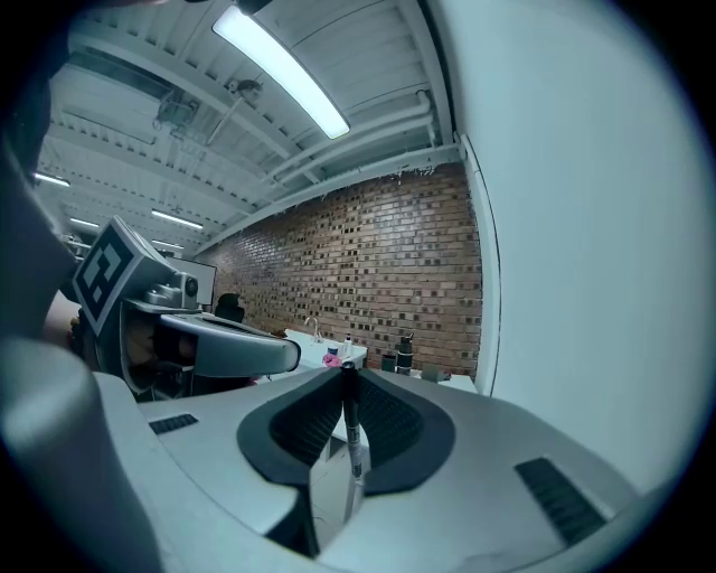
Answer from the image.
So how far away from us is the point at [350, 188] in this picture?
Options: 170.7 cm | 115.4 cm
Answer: 170.7 cm
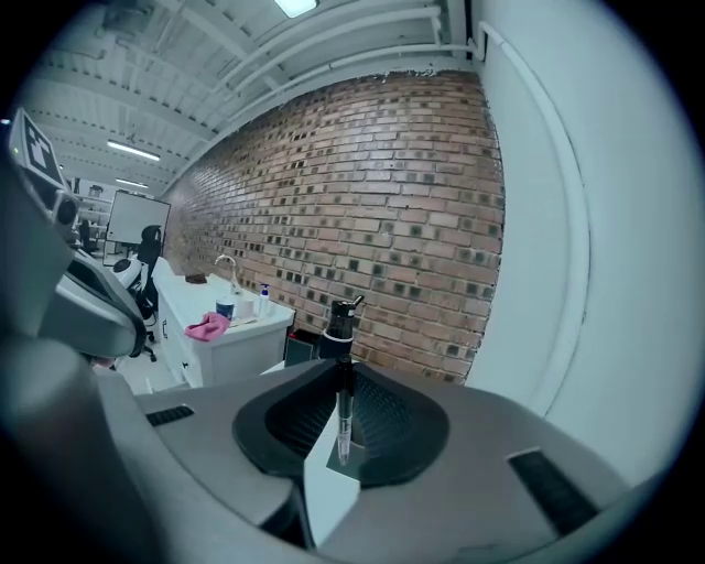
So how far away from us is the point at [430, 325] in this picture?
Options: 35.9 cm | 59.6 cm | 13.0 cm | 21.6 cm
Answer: 59.6 cm
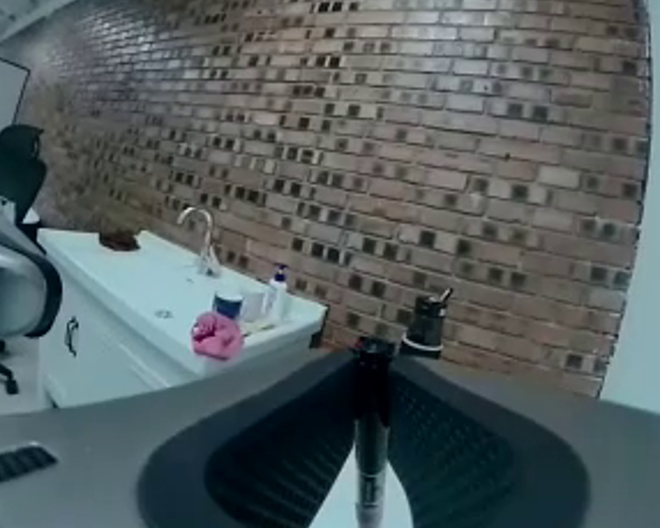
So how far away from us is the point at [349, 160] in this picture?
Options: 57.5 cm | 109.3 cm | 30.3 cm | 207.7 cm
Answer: 109.3 cm
